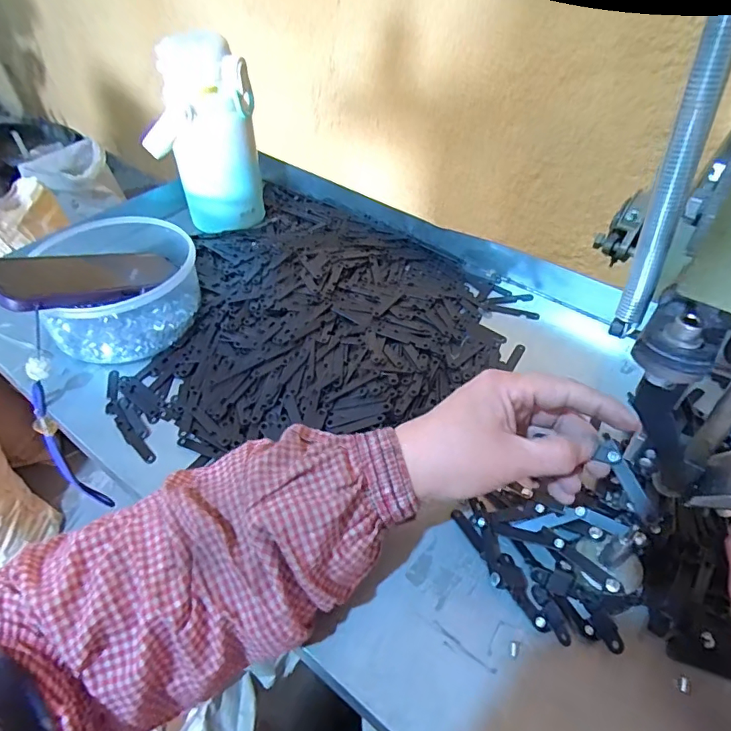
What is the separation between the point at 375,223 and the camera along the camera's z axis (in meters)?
0.600

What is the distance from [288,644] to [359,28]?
4.802ft

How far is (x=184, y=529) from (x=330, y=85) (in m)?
1.489

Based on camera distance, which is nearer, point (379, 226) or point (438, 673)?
point (438, 673)

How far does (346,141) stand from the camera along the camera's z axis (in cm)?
152.9

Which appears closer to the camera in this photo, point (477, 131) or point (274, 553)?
point (274, 553)

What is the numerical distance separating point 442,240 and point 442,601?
1.305ft

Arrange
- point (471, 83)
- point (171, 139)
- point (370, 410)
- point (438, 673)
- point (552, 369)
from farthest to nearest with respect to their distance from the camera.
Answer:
point (471, 83) → point (171, 139) → point (552, 369) → point (370, 410) → point (438, 673)

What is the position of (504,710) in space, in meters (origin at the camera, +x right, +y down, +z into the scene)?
(0.075, 0.187, 0.273)

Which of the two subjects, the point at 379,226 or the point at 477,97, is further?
the point at 477,97

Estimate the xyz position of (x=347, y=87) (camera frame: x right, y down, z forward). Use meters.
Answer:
(-0.052, -0.791, 1.430)

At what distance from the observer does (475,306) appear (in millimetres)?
511

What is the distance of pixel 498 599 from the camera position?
1.031ft

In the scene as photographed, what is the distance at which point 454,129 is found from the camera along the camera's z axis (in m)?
1.311

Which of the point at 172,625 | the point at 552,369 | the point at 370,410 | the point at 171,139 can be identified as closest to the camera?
the point at 172,625

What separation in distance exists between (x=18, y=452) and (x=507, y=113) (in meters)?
1.617

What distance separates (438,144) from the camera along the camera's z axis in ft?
4.454

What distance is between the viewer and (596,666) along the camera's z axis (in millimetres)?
289

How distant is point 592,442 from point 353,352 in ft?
0.704

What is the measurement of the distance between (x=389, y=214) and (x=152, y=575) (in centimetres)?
47.2

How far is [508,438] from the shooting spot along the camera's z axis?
11.00 inches

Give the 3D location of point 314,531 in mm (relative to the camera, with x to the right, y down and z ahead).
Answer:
(-26, 85, 258)

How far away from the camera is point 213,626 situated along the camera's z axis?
0.267 meters
